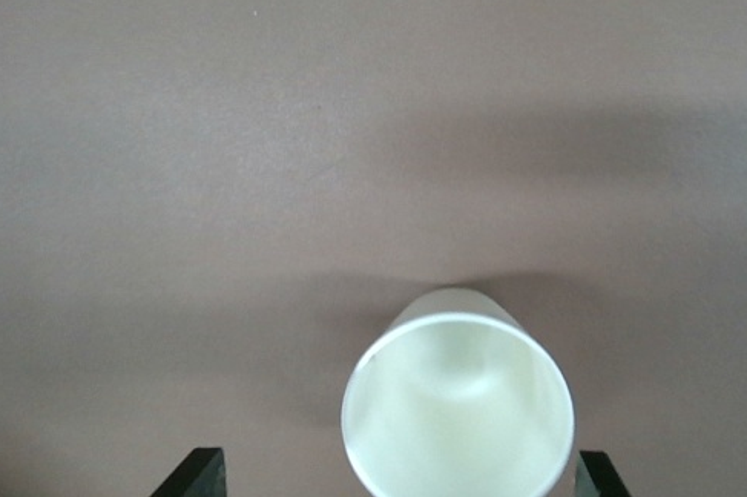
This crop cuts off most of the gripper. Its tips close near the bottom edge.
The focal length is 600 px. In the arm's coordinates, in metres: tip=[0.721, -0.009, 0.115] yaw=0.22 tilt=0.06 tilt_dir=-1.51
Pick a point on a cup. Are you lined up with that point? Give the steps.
Cup: at (430, 396)
Spot straight below the gripper: (417, 358)
Gap right in the picture ~ 0.006 m
Gap up in the picture ~ -0.017 m
Picture right, in the arm's axes = (cos(yaw), sin(yaw)) = (cos(0.22), sin(0.22)) = (0.976, 0.218)
Picture up, in the arm's axes = (-sin(yaw), cos(yaw)) = (-0.218, 0.976)
Move = gap right * picture right + gap up * picture up = 0.006 * (0.976, 0.218) + (-0.017) * (-0.218, 0.976) = (0.010, -0.015) m
Goal = tip + move = (0.721, -0.009) + (0.010, -0.015) = (0.731, -0.024) m
Length of the move = sqrt(0.010**2 + (-0.015)**2) = 0.018 m
Lined up (within 0.02 m)? 0.018 < 0.02, so yes
